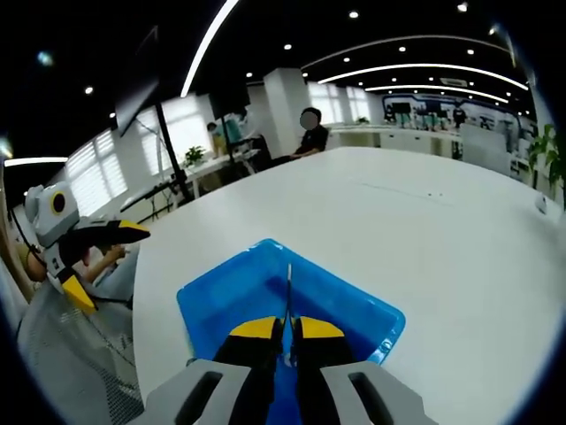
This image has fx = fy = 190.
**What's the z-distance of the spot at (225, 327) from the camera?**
approx. 6.7 inches

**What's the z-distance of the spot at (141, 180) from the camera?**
approx. 120.5 inches

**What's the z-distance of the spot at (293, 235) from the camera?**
approx. 12.1 inches

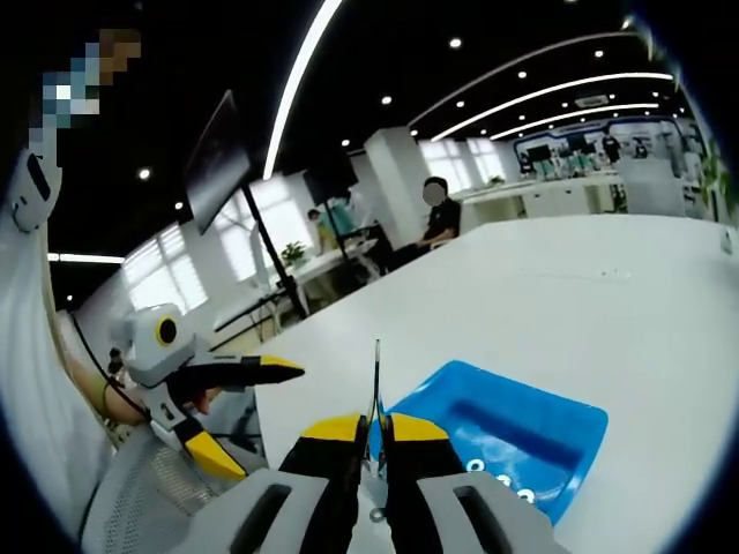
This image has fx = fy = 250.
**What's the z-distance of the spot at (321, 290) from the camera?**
approx. 109.8 inches

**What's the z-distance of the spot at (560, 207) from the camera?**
approx. 69.0 inches

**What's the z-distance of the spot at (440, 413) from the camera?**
approx. 8.8 inches

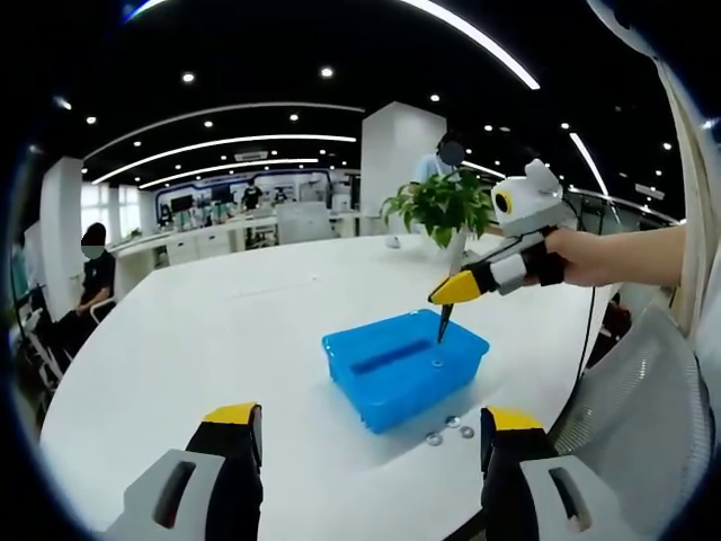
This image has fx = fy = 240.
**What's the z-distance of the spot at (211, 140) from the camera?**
approx. 116.7 inches

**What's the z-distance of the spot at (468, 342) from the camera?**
approx. 11.0 inches

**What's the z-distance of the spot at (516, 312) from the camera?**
approx. 17.8 inches

